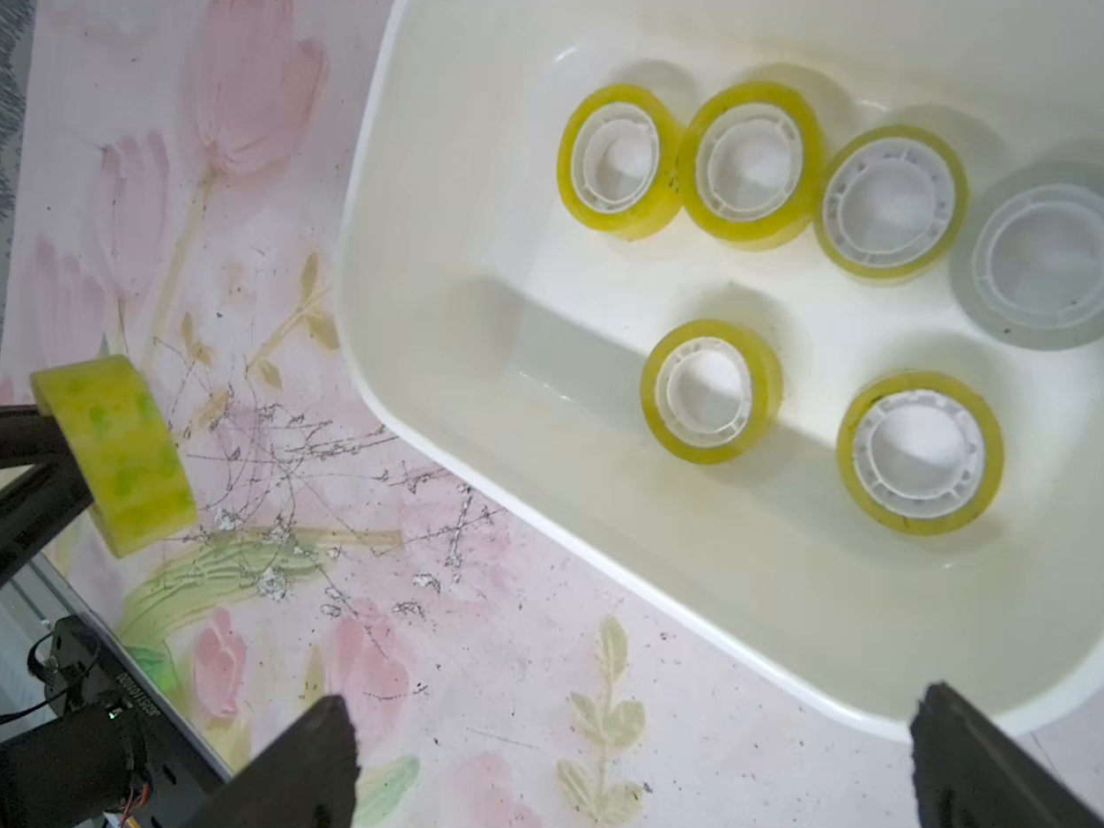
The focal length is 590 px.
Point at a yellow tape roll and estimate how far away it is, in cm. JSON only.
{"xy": [709, 376], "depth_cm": 22.1}
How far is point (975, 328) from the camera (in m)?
0.18
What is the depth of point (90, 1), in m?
0.39
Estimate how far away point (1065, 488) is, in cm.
17.5
